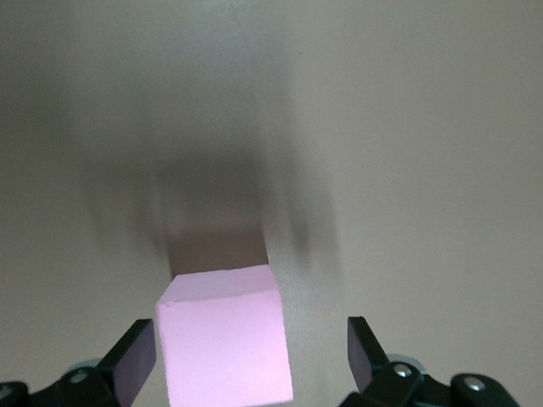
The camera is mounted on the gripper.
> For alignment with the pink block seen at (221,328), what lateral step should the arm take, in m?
0.015 meters left
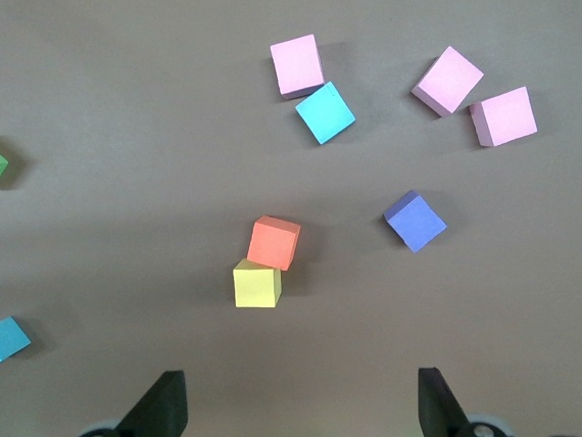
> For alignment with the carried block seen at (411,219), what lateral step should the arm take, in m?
0.130 meters right
